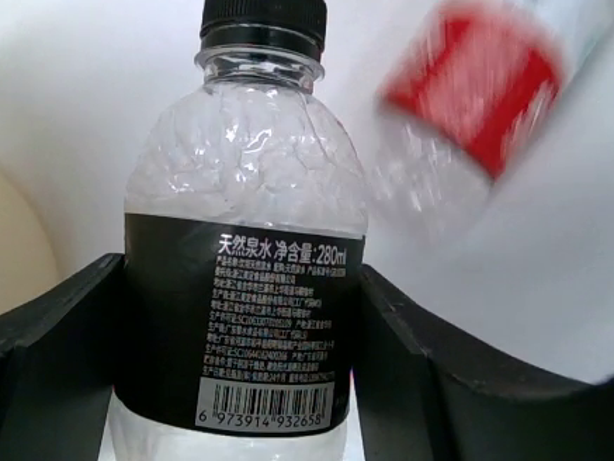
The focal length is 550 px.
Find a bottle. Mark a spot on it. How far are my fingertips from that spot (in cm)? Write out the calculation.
Where the fingertips would meet: pixel (236, 272), depth ≈ 14.9 cm
Bottle: pixel (247, 212), depth ≈ 10.4 cm
Ahead = object depth - fingertip depth = 10.4 - 14.9 = -4.5 cm
Right of the fingertips ≈ 0.4 cm
Down from the fingertips ≈ -1.6 cm
Straight-line distance = sqrt(ahead^2 + right^2 + down^2) = sqrt((-4.5)^2 + 0.4^2 + (-1.6)^2) = 4.8 cm
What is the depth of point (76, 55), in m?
0.332
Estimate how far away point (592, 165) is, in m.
0.243
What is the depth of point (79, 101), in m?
0.328
